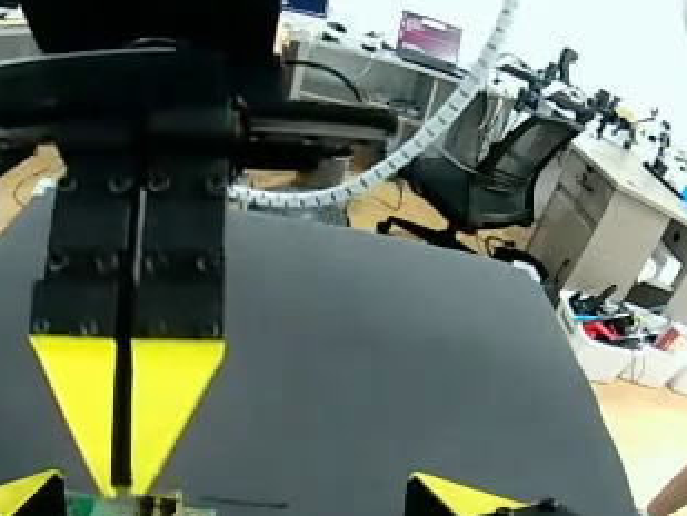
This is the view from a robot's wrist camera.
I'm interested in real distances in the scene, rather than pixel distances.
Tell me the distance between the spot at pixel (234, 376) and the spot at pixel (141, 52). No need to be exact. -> 0.30 m
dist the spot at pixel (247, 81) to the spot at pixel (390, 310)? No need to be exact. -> 0.38 m
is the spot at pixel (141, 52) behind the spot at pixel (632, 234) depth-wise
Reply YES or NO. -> NO
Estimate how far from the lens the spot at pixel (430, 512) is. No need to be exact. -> 0.09 m
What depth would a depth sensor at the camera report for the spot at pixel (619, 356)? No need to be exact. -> 1.68 m
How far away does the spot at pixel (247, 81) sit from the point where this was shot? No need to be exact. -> 0.12 m
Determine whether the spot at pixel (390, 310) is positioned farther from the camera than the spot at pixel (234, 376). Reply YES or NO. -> YES
